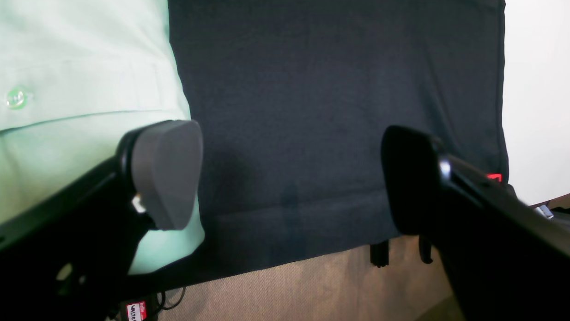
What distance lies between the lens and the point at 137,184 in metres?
0.066

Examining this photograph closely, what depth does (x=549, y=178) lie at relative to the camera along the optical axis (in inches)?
14.94

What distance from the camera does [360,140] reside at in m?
0.258

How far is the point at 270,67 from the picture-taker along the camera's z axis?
0.222 m

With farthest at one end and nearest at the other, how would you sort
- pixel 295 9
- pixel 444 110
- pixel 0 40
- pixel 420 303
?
1. pixel 420 303
2. pixel 444 110
3. pixel 295 9
4. pixel 0 40

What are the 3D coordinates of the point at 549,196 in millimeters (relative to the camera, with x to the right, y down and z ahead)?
(414, 57, 383)

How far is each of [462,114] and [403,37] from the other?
4.80 inches

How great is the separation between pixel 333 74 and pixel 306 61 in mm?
30

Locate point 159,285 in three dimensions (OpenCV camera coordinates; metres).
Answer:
(-0.100, 0.099, 0.202)

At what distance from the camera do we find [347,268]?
1.106 m

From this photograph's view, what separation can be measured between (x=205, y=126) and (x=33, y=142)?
102 mm

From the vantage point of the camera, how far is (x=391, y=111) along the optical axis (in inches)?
10.55

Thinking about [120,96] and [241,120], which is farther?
[241,120]

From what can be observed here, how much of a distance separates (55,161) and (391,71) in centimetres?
28.7

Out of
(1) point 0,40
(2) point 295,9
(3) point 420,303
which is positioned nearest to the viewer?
(1) point 0,40

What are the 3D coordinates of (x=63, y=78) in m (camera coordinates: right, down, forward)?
(-0.130, -0.048, 0.149)

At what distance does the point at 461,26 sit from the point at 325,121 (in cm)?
21.3

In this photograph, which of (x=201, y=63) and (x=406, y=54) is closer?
(x=201, y=63)

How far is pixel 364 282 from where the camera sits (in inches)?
45.03

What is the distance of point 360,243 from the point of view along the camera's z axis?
268 millimetres

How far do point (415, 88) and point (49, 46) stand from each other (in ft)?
1.018

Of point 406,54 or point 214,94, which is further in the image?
point 406,54

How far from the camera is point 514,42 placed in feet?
1.081
